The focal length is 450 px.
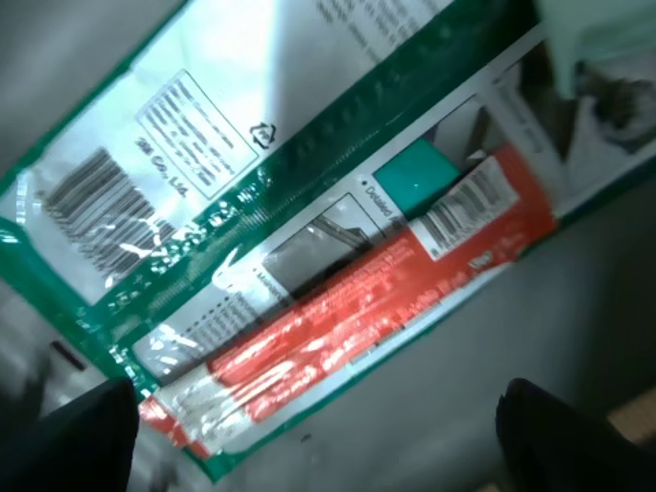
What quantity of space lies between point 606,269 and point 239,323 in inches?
4.96

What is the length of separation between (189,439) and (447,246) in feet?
0.389

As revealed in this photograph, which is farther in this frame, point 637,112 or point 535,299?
point 535,299

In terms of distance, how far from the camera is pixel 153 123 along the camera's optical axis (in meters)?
0.135

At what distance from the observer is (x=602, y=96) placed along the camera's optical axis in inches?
4.96

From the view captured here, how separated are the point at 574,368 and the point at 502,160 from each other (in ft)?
0.276

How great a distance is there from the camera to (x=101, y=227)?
0.476 ft

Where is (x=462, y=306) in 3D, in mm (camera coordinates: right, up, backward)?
(47, -21, -157)

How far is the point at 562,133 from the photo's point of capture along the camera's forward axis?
0.427 feet

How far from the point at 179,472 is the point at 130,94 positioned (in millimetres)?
153

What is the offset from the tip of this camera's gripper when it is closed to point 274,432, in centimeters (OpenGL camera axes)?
(-1.7, -3.7, -7.2)

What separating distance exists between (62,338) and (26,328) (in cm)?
1.4

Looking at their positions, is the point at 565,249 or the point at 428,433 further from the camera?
the point at 428,433

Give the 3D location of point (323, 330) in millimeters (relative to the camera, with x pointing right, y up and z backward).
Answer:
(-2, -29, -152)

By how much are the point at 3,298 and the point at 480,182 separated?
17.6 centimetres

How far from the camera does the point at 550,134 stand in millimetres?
130

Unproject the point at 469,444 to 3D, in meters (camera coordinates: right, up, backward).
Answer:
(0.055, -0.077, -0.174)

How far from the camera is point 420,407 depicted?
0.170m

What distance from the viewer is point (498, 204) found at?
0.453ft

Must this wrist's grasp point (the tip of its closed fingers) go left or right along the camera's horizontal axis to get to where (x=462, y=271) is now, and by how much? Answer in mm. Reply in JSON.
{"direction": "right", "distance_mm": 48}

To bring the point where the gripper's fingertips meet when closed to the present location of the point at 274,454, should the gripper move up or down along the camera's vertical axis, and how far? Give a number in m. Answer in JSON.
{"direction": "down", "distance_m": 0.052}

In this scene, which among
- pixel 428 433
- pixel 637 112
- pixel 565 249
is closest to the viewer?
pixel 637 112

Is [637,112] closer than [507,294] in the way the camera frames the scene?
Yes

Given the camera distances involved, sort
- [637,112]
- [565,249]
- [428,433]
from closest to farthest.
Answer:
[637,112] < [565,249] < [428,433]

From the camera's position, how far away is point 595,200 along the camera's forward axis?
142mm

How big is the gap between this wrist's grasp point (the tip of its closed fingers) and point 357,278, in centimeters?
5.7

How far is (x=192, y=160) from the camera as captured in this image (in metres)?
0.137
